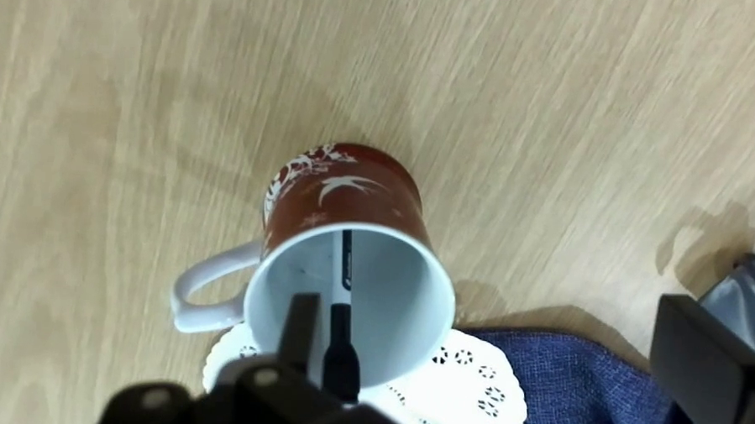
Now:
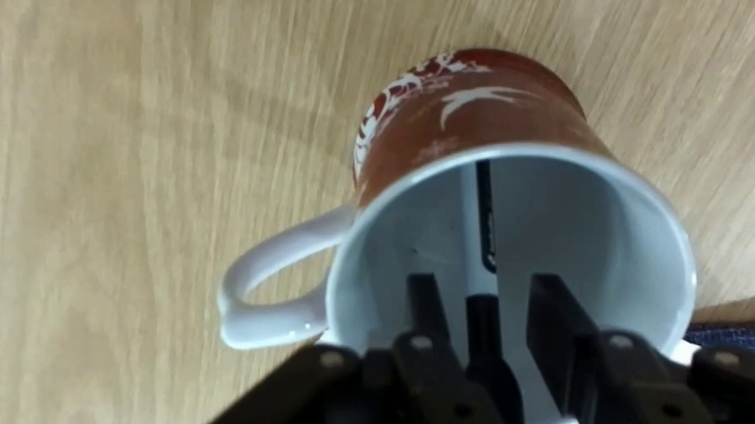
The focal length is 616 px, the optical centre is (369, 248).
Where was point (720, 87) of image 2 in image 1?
[501, 178]
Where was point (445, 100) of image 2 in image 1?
[324, 183]
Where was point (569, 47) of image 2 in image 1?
[408, 146]
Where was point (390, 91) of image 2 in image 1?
[291, 166]
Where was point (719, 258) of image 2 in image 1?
[504, 284]
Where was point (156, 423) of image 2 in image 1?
[95, 394]
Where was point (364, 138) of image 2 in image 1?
[272, 195]
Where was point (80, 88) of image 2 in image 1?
[69, 145]
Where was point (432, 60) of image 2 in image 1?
[319, 147]
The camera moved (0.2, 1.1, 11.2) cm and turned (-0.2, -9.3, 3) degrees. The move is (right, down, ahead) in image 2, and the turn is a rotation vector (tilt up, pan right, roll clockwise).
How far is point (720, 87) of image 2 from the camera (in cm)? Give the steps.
Match in image 1: (501, 178)
Lens distortion: small
Corrected for the turn = (501, 178) rotated by (0.2, 9.3, -3) degrees = (606, 162)
Parallax in x = 606 - 720 = -114 px
Pixels from centre = 606 - 369 = 237 px
Depth = (focal length * move right - pixels from centre * move ahead) / parallax = (616 * 0.2 - 237 * 11.2) / (-114) = (123.2 - 2654.4) / (-114) = -2531.2 / (-114) = 22.2 cm
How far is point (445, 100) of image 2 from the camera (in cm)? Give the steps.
Match in image 1: (324, 183)
Lens distortion: small
Corrected for the turn = (324, 183) rotated by (0.2, 9.3, -3) degrees = (421, 181)
Parallax in y = 181 - 100 = 81 px
Pixels from centre = 181 - 248 = -67 px
Depth = (focal length * move down - pixels from centre * move ahead) / parallax = (616 * 1.1 - (-67) * 11.2) / 81 = (677.6 - (-750.4)) / 81 = 1428 / 81 = 17.6 cm
